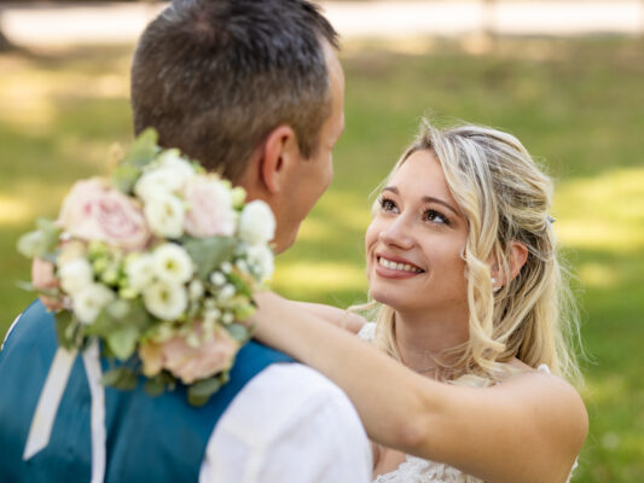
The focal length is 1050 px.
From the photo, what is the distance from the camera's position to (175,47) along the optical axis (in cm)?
234

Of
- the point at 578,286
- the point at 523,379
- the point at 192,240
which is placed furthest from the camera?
the point at 578,286

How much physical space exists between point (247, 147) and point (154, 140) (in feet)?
0.95

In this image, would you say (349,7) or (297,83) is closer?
(297,83)

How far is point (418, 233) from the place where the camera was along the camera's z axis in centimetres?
354

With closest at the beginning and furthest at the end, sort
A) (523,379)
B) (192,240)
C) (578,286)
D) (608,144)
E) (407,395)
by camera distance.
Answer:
(192,240) < (407,395) < (523,379) < (578,286) < (608,144)

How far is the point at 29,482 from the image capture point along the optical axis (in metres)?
2.38

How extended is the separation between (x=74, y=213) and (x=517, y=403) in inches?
61.4

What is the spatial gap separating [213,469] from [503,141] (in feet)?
6.29

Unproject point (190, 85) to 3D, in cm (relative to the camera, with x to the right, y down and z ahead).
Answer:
(-29, -34, 231)

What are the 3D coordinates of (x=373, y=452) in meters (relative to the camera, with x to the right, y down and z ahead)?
(0.18, 0.72, 3.59)

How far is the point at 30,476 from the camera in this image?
2.36 metres

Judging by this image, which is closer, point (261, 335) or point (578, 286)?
point (261, 335)

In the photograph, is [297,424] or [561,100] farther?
[561,100]

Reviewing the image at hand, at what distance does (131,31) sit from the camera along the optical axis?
24445mm

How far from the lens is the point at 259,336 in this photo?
2315mm

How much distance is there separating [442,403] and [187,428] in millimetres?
700

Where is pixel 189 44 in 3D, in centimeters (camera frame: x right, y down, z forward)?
(-29, -44, 233)

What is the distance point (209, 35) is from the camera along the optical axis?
91.8 inches

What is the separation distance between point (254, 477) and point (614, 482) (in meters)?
4.48

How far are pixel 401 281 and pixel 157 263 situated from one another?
65.5 inches

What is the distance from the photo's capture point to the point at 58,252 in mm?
2149

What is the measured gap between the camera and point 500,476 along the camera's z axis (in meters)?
2.99
